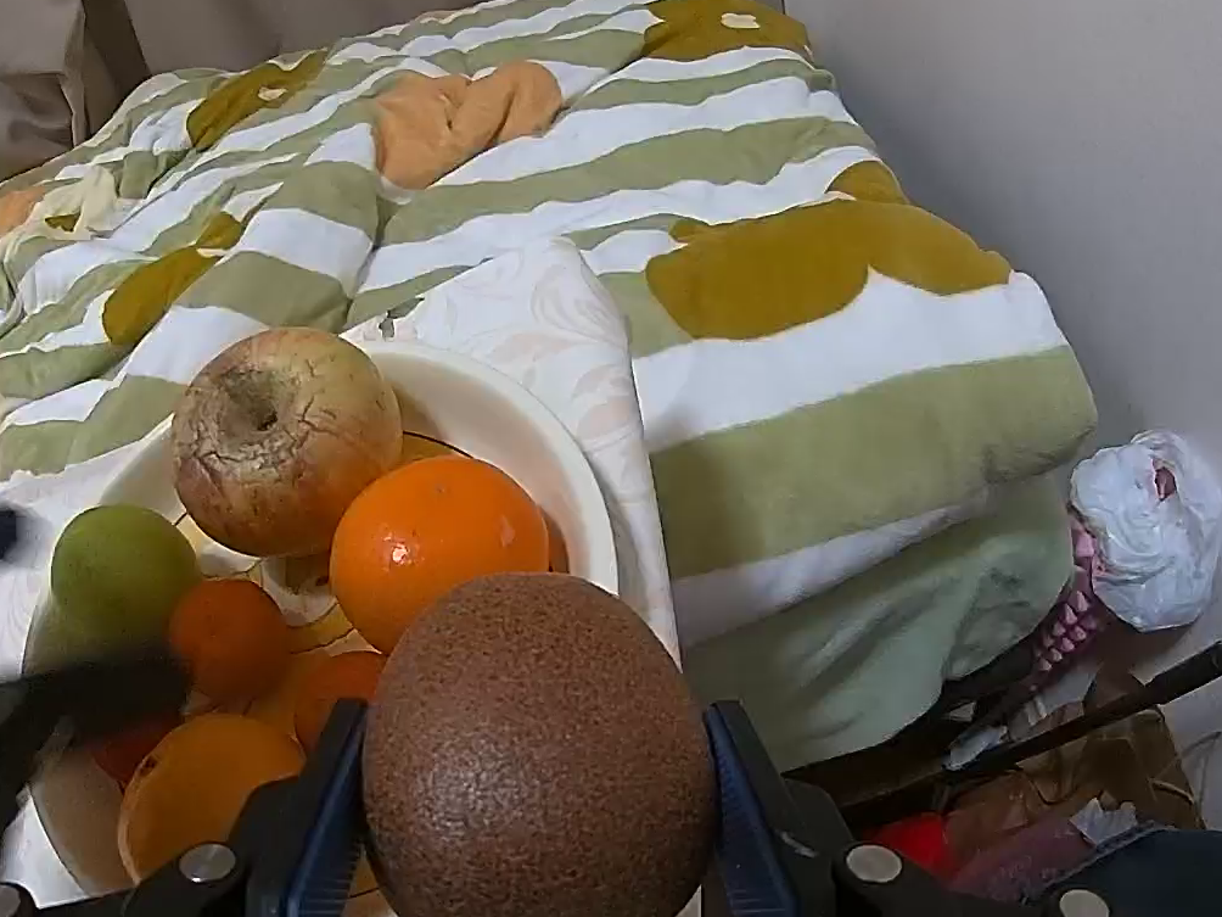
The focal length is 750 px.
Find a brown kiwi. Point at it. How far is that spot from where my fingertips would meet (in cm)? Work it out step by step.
Where the fingertips would meet: at (540, 737), depth ≈ 12.9 cm
Brown kiwi: at (538, 776), depth ≈ 9.1 cm
Forward = object depth - fingertip depth = 9.1 - 12.9 = -3.8 cm
Right of the fingertips ≈ -0.1 cm
Down from the fingertips ≈ -0.6 cm
Total distance = √(forward² + right² + down²) = √((-3.8)² + (-0.1)² + (-0.6)²) = 3.8 cm
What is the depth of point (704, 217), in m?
0.57
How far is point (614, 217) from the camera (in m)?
0.59
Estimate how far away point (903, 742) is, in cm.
71.4
